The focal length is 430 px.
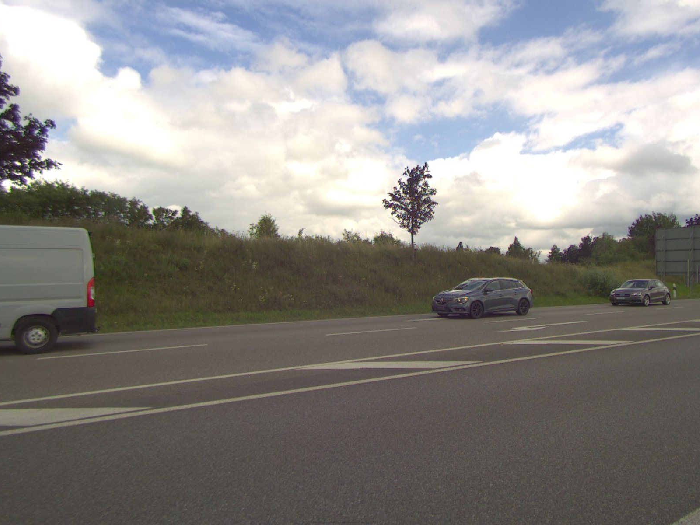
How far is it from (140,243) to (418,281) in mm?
13756

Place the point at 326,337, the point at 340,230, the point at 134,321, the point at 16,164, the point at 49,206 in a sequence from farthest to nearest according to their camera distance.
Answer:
the point at 340,230, the point at 49,206, the point at 16,164, the point at 134,321, the point at 326,337

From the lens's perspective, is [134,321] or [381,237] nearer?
[134,321]

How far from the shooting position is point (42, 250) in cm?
847

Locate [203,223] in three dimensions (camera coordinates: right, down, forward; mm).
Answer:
(-8607, -2194, 25219)

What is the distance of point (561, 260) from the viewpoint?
115 feet

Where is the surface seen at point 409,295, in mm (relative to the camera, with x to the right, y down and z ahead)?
(3105, 1634, 22457)

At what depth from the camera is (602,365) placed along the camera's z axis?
22.4 feet

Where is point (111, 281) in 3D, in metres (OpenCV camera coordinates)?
(-5.04, 0.39, 9.08)

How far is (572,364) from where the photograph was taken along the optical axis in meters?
6.89

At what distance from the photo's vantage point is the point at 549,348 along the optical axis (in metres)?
8.27

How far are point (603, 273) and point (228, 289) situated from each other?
28.1 meters

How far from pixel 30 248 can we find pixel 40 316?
1294 millimetres

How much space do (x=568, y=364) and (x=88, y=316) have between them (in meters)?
9.14

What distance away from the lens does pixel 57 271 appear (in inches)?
338

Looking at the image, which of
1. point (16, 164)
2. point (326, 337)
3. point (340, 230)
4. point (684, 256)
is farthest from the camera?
point (684, 256)

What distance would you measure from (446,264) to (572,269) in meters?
13.3

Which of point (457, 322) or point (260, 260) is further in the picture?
point (260, 260)

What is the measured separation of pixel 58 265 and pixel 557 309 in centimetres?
1668

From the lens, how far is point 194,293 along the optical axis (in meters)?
17.3

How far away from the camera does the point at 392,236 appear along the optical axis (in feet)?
107

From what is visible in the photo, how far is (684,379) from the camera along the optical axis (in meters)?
6.06

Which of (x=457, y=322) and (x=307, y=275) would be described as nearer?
(x=457, y=322)
